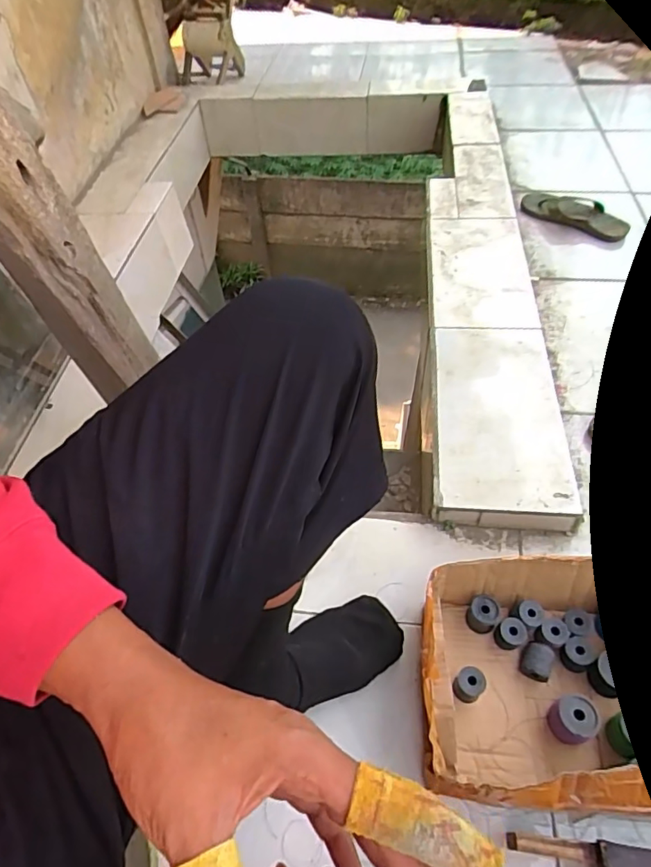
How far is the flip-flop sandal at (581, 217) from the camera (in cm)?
129.2
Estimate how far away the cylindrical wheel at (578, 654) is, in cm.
64.2
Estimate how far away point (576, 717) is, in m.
0.574
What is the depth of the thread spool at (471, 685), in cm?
62.8
